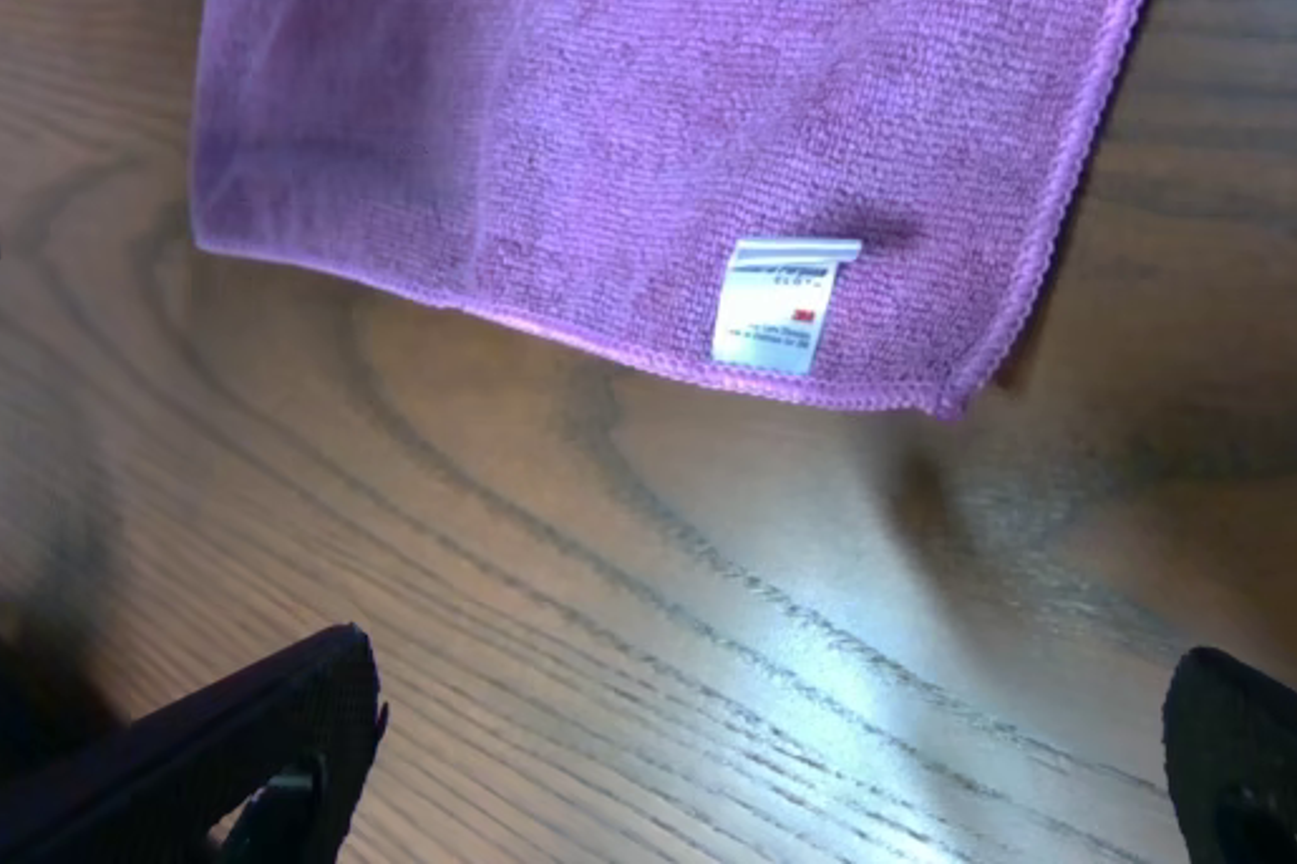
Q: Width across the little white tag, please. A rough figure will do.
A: 2 cm
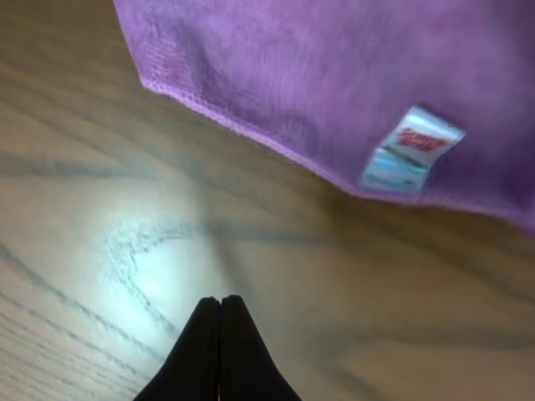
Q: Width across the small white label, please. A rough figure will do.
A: 2 cm
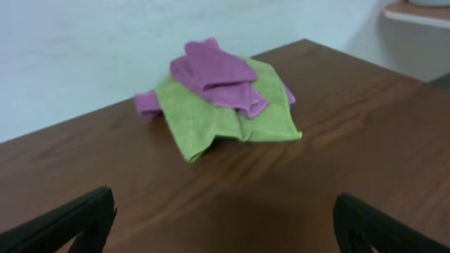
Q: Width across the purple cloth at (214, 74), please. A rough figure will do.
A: 9 cm
